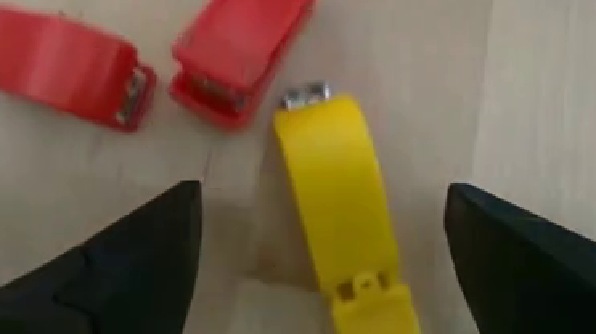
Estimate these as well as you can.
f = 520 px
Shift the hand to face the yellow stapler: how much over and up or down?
0.3cm to the right, 0.3cm down

